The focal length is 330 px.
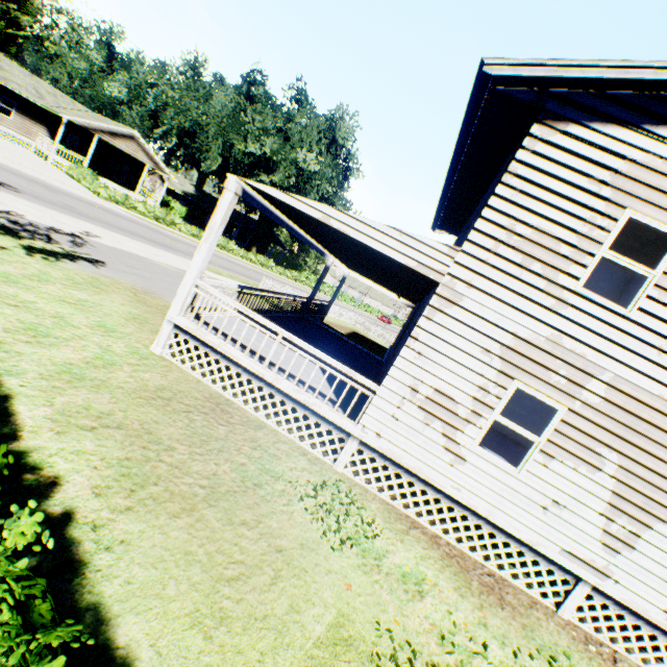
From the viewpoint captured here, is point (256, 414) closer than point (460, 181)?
Yes

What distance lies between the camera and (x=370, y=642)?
396cm

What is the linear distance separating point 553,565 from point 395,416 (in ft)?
13.4

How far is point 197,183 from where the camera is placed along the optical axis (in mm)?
65938

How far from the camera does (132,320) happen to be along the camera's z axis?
8.90 metres

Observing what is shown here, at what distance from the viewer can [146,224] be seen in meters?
26.9

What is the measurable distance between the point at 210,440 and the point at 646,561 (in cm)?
816

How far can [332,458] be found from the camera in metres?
7.23

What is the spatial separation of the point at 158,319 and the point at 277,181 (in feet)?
108

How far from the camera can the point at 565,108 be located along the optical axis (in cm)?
591

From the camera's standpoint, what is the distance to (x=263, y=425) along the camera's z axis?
7289mm

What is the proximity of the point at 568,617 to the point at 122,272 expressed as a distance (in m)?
15.6

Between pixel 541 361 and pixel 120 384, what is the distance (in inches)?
306

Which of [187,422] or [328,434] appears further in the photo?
[328,434]

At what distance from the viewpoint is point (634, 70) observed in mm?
5242

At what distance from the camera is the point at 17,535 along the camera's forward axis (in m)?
1.65

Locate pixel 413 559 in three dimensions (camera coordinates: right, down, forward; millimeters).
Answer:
(1369, 3874, 5727)

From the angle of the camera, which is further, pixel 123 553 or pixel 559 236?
pixel 559 236

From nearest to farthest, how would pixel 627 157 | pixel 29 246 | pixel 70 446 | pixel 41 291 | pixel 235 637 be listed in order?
pixel 235 637 → pixel 70 446 → pixel 627 157 → pixel 41 291 → pixel 29 246

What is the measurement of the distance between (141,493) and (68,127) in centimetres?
4415

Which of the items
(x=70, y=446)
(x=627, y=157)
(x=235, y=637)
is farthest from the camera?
(x=627, y=157)

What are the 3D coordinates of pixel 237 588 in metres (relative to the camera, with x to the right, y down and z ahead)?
(-1.08, 2.87, 3.75)

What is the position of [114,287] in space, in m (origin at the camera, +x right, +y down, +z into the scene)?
(-6.89, -1.46, 10.47)
